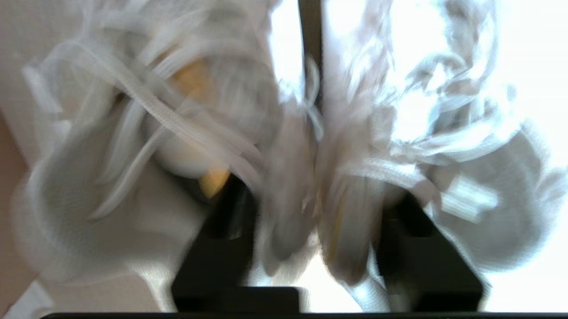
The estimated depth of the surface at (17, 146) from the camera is 212 mm.
